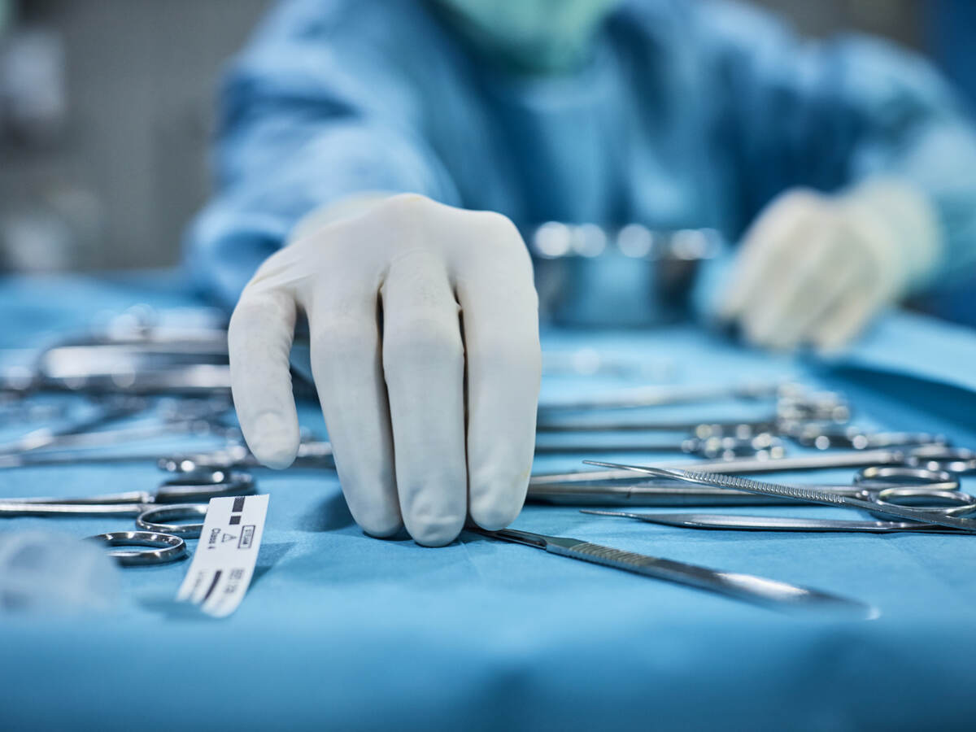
What is the depth value of the scissors finger ring seen at x=907, y=477? (in centimeters)
Answer: About 35.2 cm from the camera.
How wide do my fingers need to spread to hold the white latex glove seen at x=402, y=361? (in centimeters)
Answer: 8.9 cm or so.
What's the white paper tag's width? (in centimeters)
Answer: Probably around 1.5 cm.
How far back from the lens is the white paper tag? (in centimeters)
Answer: I'd estimate 29.4 cm.
